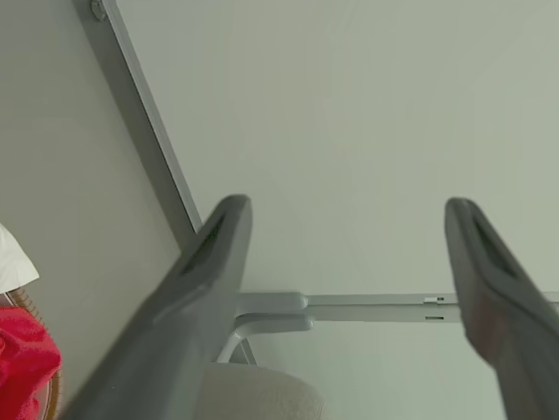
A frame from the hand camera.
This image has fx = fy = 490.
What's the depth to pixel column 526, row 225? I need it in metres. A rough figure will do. 0.73
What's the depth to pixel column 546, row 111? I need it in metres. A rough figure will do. 0.61
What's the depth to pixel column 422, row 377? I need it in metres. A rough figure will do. 1.04
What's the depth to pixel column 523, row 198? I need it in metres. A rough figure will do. 0.70
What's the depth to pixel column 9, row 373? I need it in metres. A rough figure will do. 0.44
